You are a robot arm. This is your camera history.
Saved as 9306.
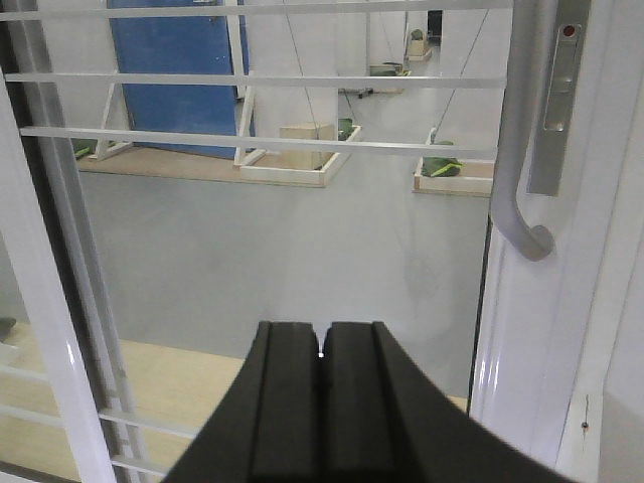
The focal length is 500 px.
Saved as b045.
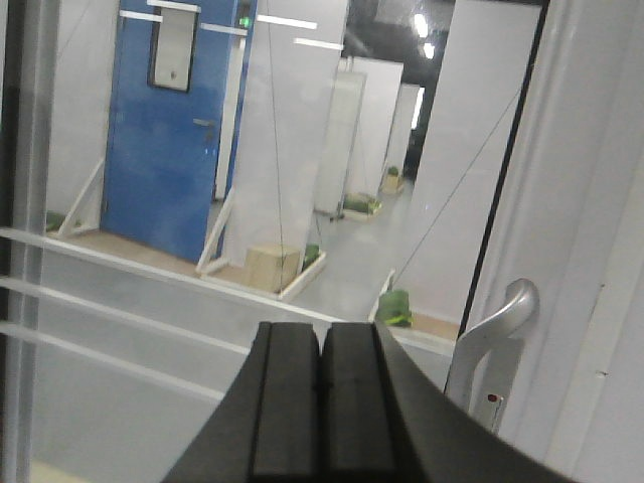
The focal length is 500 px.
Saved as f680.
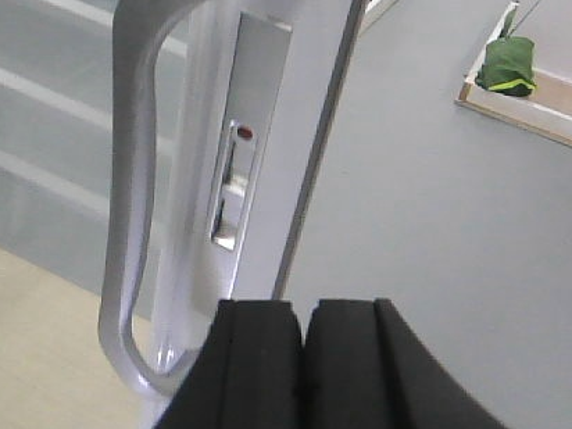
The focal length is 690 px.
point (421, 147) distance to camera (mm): 2306
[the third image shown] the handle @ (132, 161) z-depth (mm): 333
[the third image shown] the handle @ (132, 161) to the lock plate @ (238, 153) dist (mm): 72
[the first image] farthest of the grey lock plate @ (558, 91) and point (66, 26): point (66, 26)
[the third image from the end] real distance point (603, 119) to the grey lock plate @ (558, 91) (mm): 48
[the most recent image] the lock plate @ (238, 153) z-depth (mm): 387
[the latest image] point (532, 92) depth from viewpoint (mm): 2783
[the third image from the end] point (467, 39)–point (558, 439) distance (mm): 458
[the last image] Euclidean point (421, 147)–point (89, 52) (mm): 1993
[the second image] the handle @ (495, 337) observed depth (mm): 458
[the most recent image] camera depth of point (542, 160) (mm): 2400
